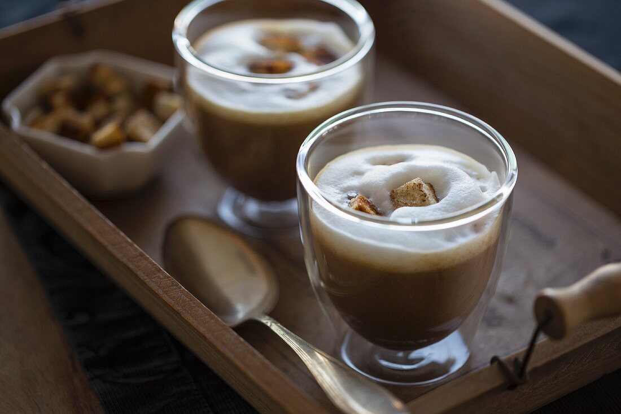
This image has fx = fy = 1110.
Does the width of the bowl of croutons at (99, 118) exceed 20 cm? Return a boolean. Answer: false
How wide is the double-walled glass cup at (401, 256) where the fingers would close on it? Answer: 7.4 cm
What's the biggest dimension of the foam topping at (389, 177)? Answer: 6.5 cm
